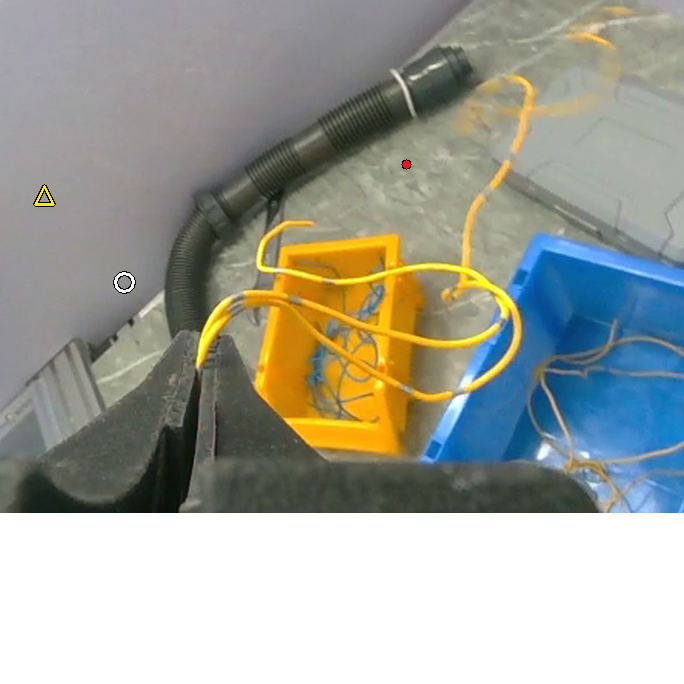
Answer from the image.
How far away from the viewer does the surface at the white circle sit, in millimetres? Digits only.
815

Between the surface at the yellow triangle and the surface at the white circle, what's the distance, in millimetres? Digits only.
174

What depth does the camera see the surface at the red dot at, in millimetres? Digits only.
728

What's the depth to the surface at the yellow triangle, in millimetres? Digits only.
679

